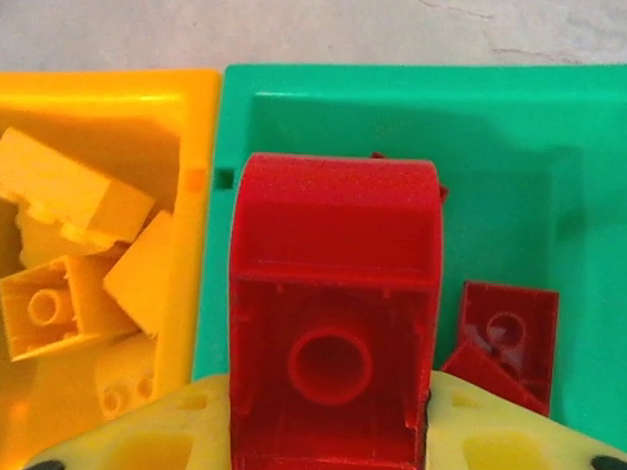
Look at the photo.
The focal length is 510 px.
[request] Not the pixel distance, the real one: how far is the red brick at (332, 323) from the green bin at (581, 225)?
[reply] roughly 0.121m
[request] Give me the range from the camera to the red brick at (332, 323).
[reply] roughly 0.076m
[request] What depth does the camera see the green bin at (581, 225) at?
[reply] roughly 0.162m
